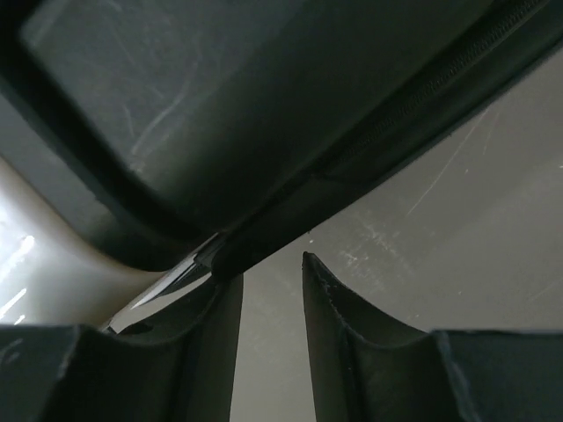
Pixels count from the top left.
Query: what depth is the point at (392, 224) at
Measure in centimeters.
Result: 27.3 centimeters
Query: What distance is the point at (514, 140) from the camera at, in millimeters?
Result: 254 millimeters
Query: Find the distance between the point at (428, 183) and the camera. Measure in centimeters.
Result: 26.5 centimeters
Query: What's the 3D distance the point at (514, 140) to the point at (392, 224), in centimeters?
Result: 10.8 centimeters
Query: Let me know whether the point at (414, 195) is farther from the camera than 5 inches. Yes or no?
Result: yes
